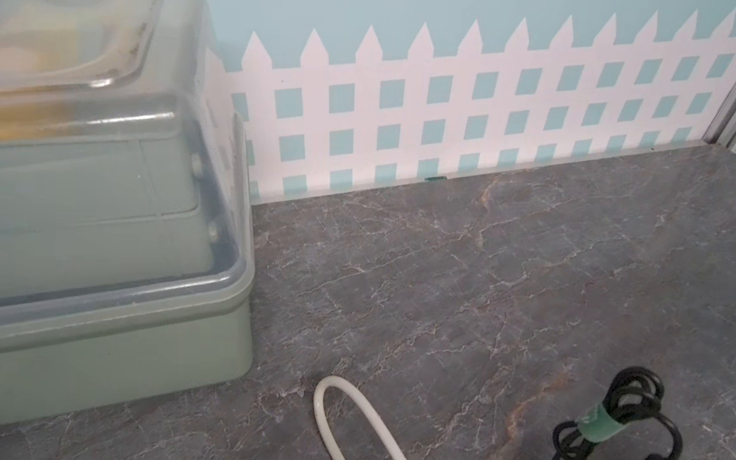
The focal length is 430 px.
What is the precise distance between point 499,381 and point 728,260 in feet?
1.034

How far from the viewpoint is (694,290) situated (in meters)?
0.431

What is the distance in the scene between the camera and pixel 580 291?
42.1 centimetres

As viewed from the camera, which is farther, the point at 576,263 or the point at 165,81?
the point at 576,263

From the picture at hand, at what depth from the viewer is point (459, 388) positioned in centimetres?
33.1

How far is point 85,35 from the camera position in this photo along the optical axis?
23.8 centimetres

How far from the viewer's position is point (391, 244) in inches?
17.94

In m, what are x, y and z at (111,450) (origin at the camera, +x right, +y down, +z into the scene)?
(-0.176, 0.142, 0.275)

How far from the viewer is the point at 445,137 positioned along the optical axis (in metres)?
0.580

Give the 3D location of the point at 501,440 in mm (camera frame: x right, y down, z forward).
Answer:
(97, 143, 303)

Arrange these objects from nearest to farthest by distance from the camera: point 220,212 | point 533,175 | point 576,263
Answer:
point 220,212 → point 576,263 → point 533,175

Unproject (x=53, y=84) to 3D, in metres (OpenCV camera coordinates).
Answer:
(-0.143, -0.061, 0.196)

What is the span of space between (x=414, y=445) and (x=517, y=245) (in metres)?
0.247

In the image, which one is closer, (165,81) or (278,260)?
(165,81)

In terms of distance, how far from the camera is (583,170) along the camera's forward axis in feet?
1.925

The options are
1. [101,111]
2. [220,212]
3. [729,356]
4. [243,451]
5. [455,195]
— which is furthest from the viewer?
[455,195]

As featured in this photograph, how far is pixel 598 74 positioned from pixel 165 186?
1.897ft

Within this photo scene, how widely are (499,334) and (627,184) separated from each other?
0.321m

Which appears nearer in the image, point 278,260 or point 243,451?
point 243,451

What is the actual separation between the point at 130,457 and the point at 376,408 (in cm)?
17.4

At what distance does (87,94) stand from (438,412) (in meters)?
0.284

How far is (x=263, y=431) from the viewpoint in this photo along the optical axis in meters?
0.294

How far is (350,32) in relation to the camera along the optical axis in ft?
1.535
